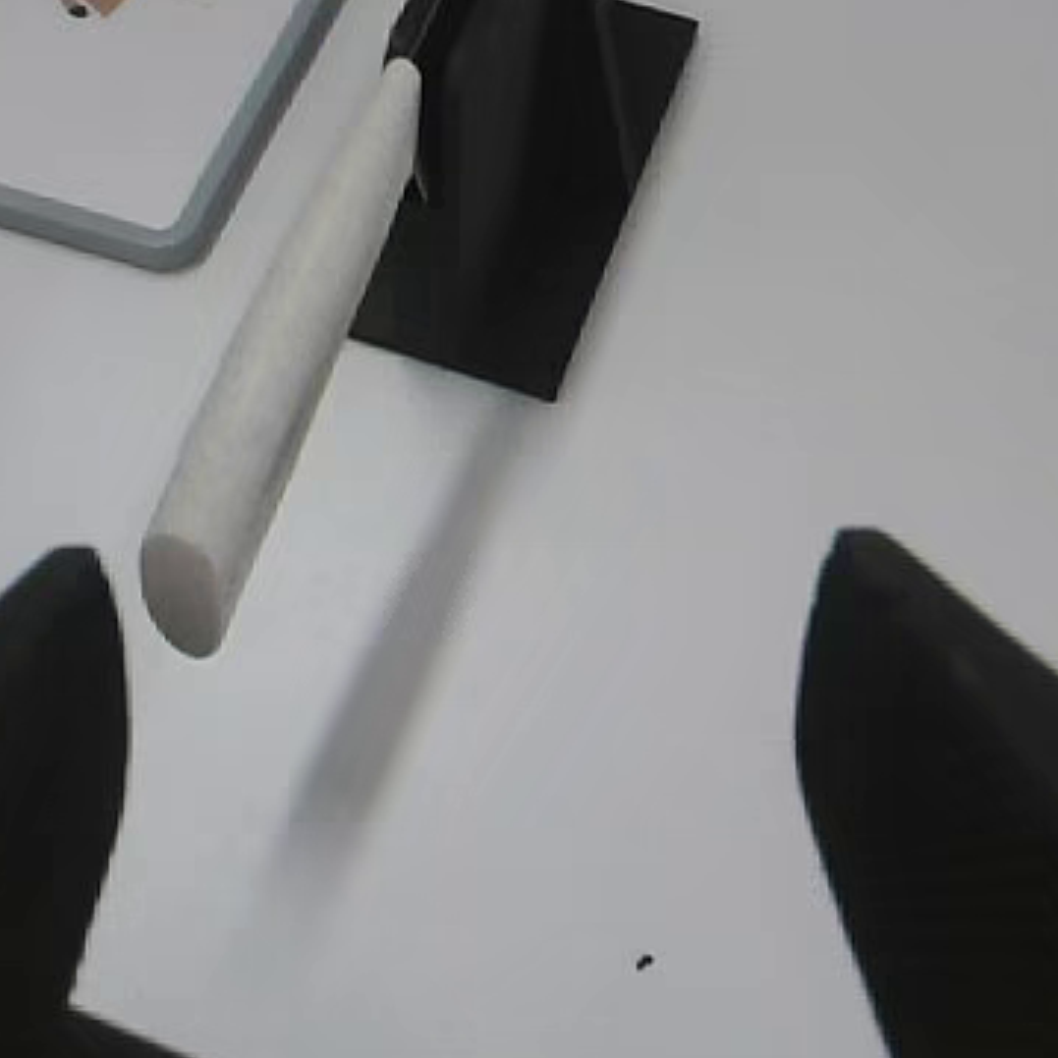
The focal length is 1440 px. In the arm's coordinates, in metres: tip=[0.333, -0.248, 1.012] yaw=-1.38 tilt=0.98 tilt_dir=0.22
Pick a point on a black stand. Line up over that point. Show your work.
Black stand: at (552, 78)
Going straight down, the gripper lands at: (505, 1033)
Offset right in the picture: about 0.020 m
Offset up in the picture: about 0.232 m
Picture right, in the arm's axes = (cos(yaw), sin(yaw)) = (cos(-1.38), sin(-1.38)) = (0.190, -0.982)
Picture up, in the arm's axes = (-sin(yaw), cos(yaw)) = (0.982, 0.190)
Move = offset right * picture right + offset up * picture up = 0.020 * (0.190, -0.982) + 0.232 * (0.982, 0.190) = (0.232, 0.024) m
New position = tip + move = (0.333, -0.248) + (0.232, 0.024) = (0.565, -0.224) m
Length of the move = sqrt(0.232^2 + 0.024^2) = 0.233 m
Lined up before the move (within 0.02 m)? 0.233 >= 0.02, so no
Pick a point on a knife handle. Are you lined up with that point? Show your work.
Knife handle: at (251, 422)
Going straight down, the gripper lands at: (505, 1033)
Offset right in the picture: about -0.042 m
Offset up in the picture: about 0.084 m
Picture right, in the arm's axes = (cos(yaw), sin(yaw)) = (cos(-1.38), sin(-1.38)) = (0.190, -0.982)
Picture up, in the arm's axes = (-sin(yaw), cos(yaw)) = (0.982, 0.190)
Move = offset right * picture right + offset up * picture up = -0.042 * (0.190, -0.982) + 0.084 * (0.982, 0.190) = (0.075, 0.057) m
New position = tip + move = (0.333, -0.248) + (0.075, 0.057) = (0.408, -0.191) m
Length of the move = sqrt(0.075^2 + 0.057^2) = 0.094 m
Lined up (within 0.02 m)? 0.094 >= 0.02, so no
